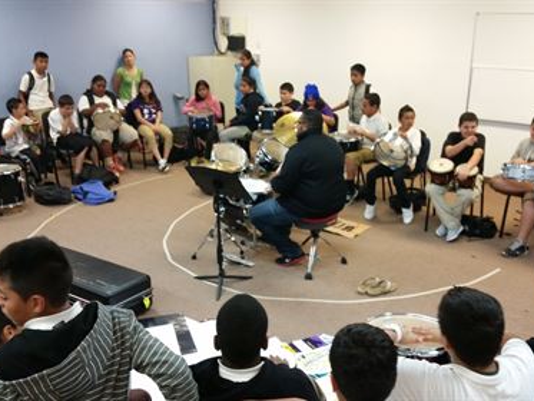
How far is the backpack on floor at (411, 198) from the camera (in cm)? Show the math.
Opposite edges: (388, 201), (426, 199)
Physical size ≈ 40.2 cm
Apparent size = sqrt((426 - 388)^2 + (201 - 199)^2) = 38 px
Focal length ≈ 600 px
Distance from the camera = focal length * physical size / apparent size = 600 * 40.2 / 38 = 634.7 cm
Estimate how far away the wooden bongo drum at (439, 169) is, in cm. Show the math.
Opposite edges: (441, 157), (441, 185)
Physical size ≈ 27.2 cm
Apparent size = 185 - 157 = 28 px
Distance from the camera = focal length * physical size / apparent size = 600 * 27.2 / 28 = 582.9 cm
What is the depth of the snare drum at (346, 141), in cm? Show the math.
Opposite edges: (335, 140), (360, 140)
Physical size ≈ 27.3 cm
Apparent size = 360 - 335 = 25 px
Distance from the camera = focal length * physical size / apparent size = 600 * 27.3 / 25 = 655.2 cm
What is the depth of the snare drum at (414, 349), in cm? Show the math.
Opposite edges: (368, 319), (450, 361)
Physical size ≈ 35.9 cm
Apparent size = sqrt((450 - 368)^2 + (361 - 319)^2) = 92 px
Distance from the camera = focal length * physical size / apparent size = 600 * 35.9 / 92 = 234.1 cm
